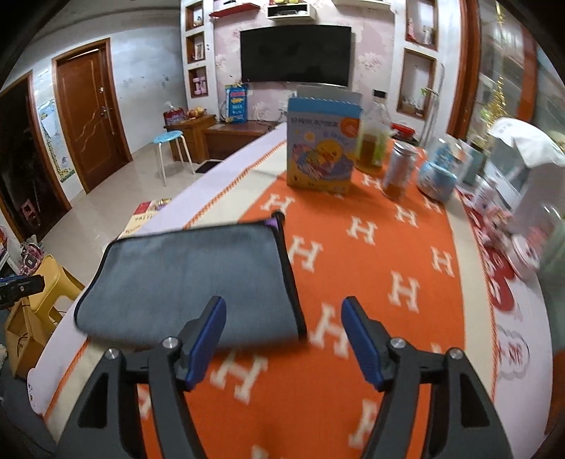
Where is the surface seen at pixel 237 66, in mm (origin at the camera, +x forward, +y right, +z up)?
(1677, -487, 1859)

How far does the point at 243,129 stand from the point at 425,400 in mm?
2249

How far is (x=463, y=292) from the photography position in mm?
237

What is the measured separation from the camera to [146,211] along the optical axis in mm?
655

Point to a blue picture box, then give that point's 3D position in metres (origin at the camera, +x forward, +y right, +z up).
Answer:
(321, 141), at (0.333, 0.064, 0.170)

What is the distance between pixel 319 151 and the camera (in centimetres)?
34.7

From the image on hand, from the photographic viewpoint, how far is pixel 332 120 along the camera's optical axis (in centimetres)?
30.2

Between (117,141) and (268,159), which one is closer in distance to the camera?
(268,159)

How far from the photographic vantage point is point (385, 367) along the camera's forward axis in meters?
0.063

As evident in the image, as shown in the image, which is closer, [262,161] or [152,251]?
[152,251]

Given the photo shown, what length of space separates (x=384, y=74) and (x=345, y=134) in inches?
70.70

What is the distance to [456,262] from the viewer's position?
28.0 cm

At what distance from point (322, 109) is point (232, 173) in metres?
0.246

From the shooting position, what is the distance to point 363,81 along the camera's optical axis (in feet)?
4.703

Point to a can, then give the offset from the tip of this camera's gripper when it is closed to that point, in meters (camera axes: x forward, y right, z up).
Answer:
[399, 170], offset (0.220, 0.217, 0.173)

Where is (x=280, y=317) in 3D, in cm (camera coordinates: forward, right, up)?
(20.5, -0.3, -7.4)

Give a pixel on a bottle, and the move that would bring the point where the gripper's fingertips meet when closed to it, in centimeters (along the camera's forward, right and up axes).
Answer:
[374, 138], offset (27.4, 19.8, 26.5)

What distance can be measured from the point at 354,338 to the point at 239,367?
0.146 m

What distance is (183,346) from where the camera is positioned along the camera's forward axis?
70 millimetres

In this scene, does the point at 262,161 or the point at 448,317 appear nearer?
the point at 448,317
